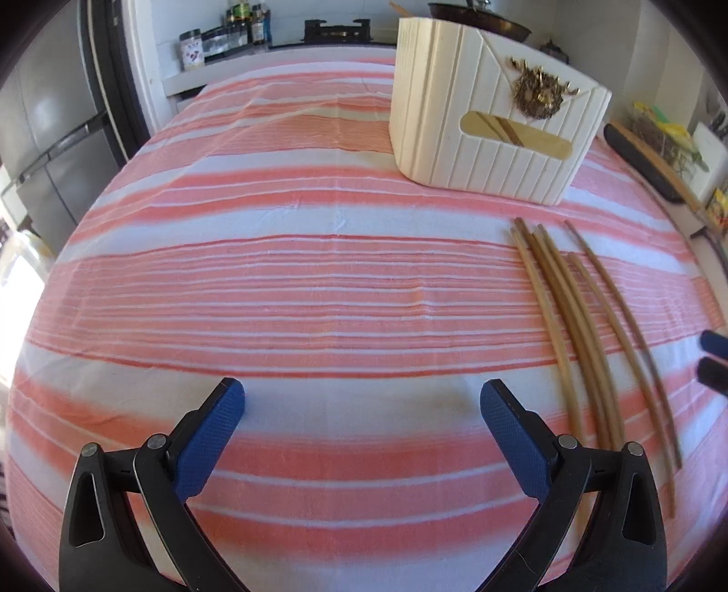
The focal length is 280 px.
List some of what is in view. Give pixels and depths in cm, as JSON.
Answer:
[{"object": "chopsticks", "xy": [587, 337], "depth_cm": 12.6}]

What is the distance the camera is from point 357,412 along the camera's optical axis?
108 mm

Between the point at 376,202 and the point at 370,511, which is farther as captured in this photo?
the point at 376,202

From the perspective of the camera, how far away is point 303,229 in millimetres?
161

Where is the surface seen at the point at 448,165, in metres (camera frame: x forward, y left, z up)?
(0.175, -0.062, 0.096)

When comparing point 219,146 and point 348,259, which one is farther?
point 219,146

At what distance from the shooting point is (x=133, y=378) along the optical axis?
0.105 metres

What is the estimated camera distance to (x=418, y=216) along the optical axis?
0.171 metres

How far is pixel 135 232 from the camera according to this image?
0.526 feet

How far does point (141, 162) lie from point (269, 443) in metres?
0.350

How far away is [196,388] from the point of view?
10.8cm

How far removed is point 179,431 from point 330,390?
63mm

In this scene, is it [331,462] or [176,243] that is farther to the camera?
[176,243]

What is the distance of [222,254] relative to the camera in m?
0.149

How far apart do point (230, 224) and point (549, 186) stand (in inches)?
9.64

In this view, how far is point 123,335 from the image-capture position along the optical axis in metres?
0.117

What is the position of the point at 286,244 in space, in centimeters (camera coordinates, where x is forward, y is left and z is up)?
(15.4, 4.3, 3.3)

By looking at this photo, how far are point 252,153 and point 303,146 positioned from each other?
0.046 metres
